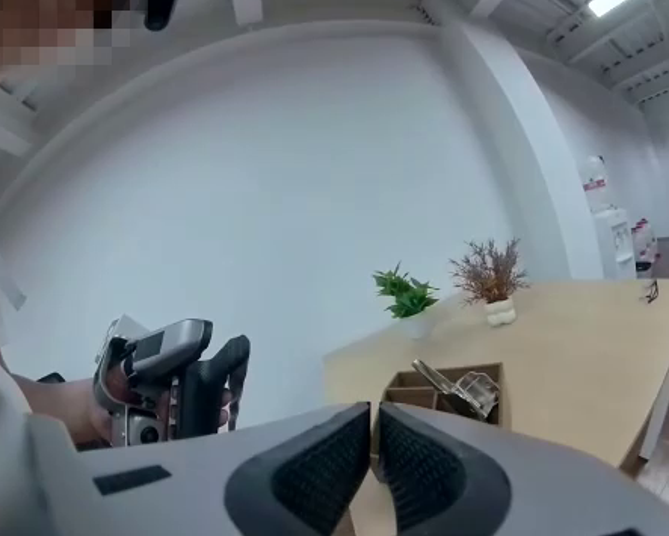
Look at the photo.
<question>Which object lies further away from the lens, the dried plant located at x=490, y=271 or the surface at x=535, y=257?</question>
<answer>The surface at x=535, y=257</answer>
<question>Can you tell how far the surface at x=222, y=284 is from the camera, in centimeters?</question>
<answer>103.3cm</answer>
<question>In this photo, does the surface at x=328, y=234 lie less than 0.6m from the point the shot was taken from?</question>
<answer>Nope</answer>
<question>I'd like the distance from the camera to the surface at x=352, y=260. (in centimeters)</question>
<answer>108.8cm</answer>
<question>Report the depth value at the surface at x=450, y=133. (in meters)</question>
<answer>1.196m</answer>
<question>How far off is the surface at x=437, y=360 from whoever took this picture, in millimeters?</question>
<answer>577mm</answer>
